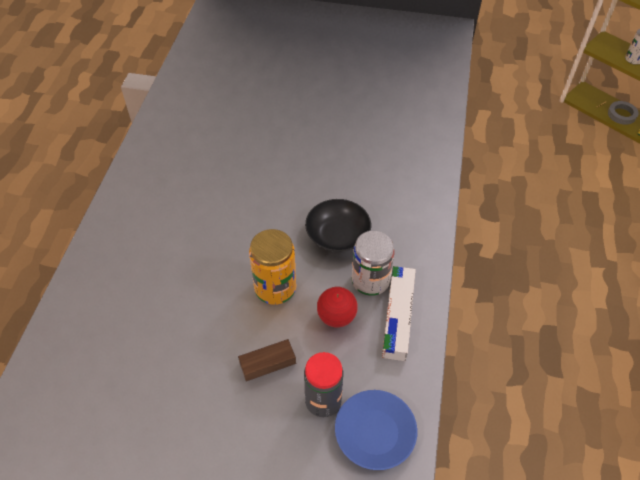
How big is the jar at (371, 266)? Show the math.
Physical size ≈ 13.7 cm
Endpoints: (367, 294), (377, 231)
Apparent size = sqrt((377 - 367)^2 + (294 - 231)^2) = 64 px
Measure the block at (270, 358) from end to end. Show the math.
Physical size ≈ 10.5 cm
Endpoints: (241, 368), (293, 351)
Apparent size = sqrt((293 - 241)^2 + (368 - 351)^2) = 55 px
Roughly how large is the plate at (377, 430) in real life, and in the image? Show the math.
Physical size ≈ 14.7 cm
Endpoints: (335, 430), (416, 430)
Apparent size = 416 - 335 = 81 px
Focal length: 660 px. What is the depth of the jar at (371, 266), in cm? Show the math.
Depth = focal length * physical size / apparent size = 660 * 13.7 / 64 = 141.3 cm
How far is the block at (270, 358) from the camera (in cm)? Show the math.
Depth = focal length * physical size / apparent size = 660 * 10.5 / 55 = 126.0 cm
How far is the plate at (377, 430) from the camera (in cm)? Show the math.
Depth = focal length * physical size / apparent size = 660 * 14.7 / 81 = 119.8 cm
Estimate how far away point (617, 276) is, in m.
2.25
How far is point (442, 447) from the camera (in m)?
1.89
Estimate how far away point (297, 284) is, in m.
1.40
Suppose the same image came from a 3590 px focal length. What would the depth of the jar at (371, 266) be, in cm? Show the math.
Depth = focal length * physical size / apparent size = 3590 * 13.7 / 64 = 768.5 cm
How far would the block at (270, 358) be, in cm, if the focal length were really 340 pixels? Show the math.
Depth = focal length * physical size / apparent size = 340 * 10.5 / 55 = 64.9 cm
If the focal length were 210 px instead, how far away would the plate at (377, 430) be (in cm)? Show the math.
Depth = focal length * physical size / apparent size = 210 * 14.7 / 81 = 38.1 cm
